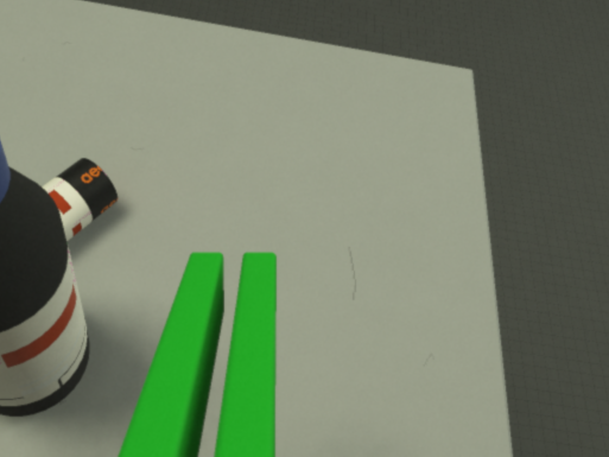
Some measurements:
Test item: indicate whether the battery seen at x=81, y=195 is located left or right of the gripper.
left

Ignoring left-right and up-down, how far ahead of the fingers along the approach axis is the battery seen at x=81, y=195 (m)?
0.142 m

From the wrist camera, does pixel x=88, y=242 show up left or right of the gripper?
left

